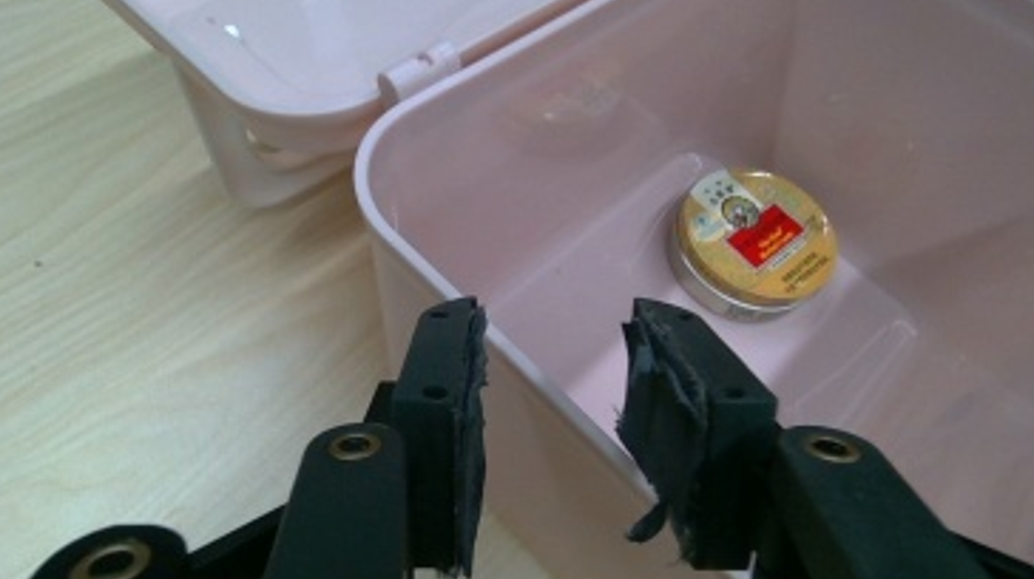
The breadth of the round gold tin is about 0.072 m.
